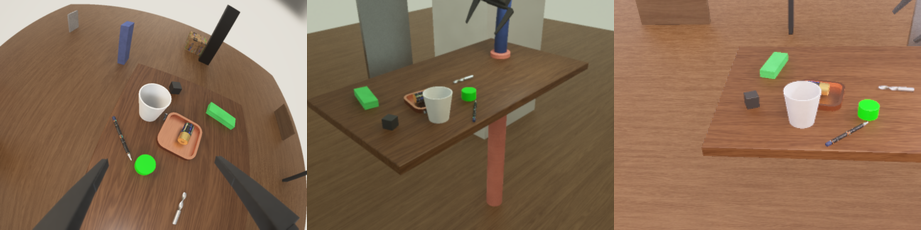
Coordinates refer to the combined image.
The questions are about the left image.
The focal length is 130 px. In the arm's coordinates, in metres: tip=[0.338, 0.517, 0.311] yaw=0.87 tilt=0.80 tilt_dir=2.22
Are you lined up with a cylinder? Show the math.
Cylinder: at (144, 165)
Where the gripper would land if lowered straight down: (135, 179)
Error right in the picture ≈ 0.019 m
Error up in the picture ≈ 0.036 m
Picture right, in the arm's axes = (cos(yaw), sin(yaw)) = (cos(0.87), sin(0.87)) = (0.645, 0.764)
Picture up, in the arm's axes = (-sin(yaw), cos(yaw)) = (-0.764, 0.645)
Move = error right · picture right + error up · picture up = 0.019 · (0.645, 0.764) + 0.036 · (-0.764, 0.645) = (-0.015, 0.038) m
Goal = tip + move = (0.338, 0.517) + (-0.015, 0.038) = (0.323, 0.555) m
Length of the move = √((-0.015)² + 0.038²) = 0.041 m
Lined up (within 0.02 m)? 0.041 ≥ 0.02, so no
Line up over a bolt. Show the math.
Bolt: at (165, 116)
Where the gripper would land if lowered straight down: (135, 179)
Error right in the picture ≈ 0.087 m
Error up in the picture ≈ 0.193 m
Picture right, in the arm's axes = (cos(yaw), sin(yaw)) = (cos(0.87), sin(0.87)) = (0.645, 0.764)
Picture up, in the arm's axes = (-sin(yaw), cos(yaw)) = (-0.764, 0.645)
Move = error right · picture right + error up · picture up = 0.087 · (0.645, 0.764) + 0.193 · (-0.764, 0.645) = (-0.091, 0.191) m
Goal = tip + move = (0.338, 0.517) + (-0.091, 0.191) = (0.247, 0.708) m
Length of the move = √((-0.091)² + 0.191²) = 0.212 m
Lined up before the move (within 0.02 m)? 0.212 ≥ 0.02, so no
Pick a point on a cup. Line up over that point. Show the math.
Cup: at (154, 100)
Where the gripper would land if lowered straight down: (135, 179)
Error right in the picture ≈ 0.046 m
Error up in the picture ≈ 0.234 m
Picture right, in the arm's axes = (cos(yaw), sin(yaw)) = (cos(0.87), sin(0.87)) = (0.645, 0.764)
Picture up, in the arm's axes = (-sin(yaw), cos(yaw)) = (-0.764, 0.645)
Move = error right · picture right + error up · picture up = 0.046 · (0.645, 0.764) + 0.234 · (-0.764, 0.645) = (-0.149, 0.186) m
Goal = tip + move = (0.338, 0.517) + (-0.149, 0.186) = (0.189, 0.703) m
Length of the move = √((-0.149)² + 0.186²) = 0.238 m
Lined up before the move (within 0.02 m)? 0.238 ≥ 0.02, so no
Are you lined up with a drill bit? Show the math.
Drill bit: at (179, 211)
Where the gripper would land if lowered straight down: (135, 179)
Error right in the picture ≈ 0.110 m
Error up in the picture ≈ -0.087 m
Picture right, in the arm's axes = (cos(yaw), sin(yaw)) = (cos(0.87), sin(0.87)) = (0.645, 0.764)
Picture up, in the arm's axes = (-sin(yaw), cos(yaw)) = (-0.764, 0.645)
Move = error right · picture right + error up · picture up = 0.110 · (0.645, 0.764) + (-0.087) · (-0.764, 0.645) = (0.137, 0.028) m
Goal = tip + move = (0.338, 0.517) + (0.137, 0.028) = (0.475, 0.545) m
Length of the move = √(0.137² + 0.028²) = 0.140 m
Lined up (within 0.02 m)? 0.140 ≥ 0.02, so no
